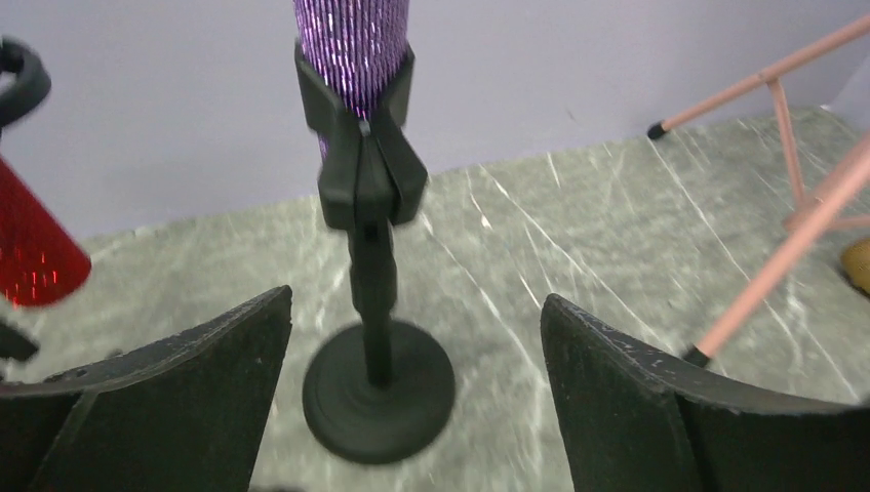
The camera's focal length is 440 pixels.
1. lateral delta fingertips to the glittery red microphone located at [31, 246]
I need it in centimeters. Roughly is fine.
18cm left
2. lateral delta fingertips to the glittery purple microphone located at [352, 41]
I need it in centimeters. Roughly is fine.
2cm left
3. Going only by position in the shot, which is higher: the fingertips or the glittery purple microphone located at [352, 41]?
the glittery purple microphone located at [352, 41]
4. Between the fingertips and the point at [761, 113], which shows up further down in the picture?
the fingertips
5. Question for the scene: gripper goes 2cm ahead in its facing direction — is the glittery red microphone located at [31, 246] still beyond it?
yes
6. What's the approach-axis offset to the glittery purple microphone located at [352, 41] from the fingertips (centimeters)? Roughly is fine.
around 7cm
